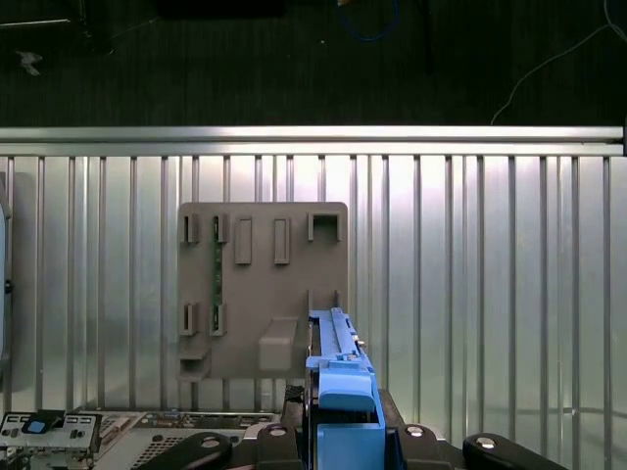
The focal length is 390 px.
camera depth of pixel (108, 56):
1273 millimeters
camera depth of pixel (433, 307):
484 millimeters
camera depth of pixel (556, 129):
480 millimeters
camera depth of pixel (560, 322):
484 millimeters
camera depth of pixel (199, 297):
476 millimeters
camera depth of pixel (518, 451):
99 millimeters
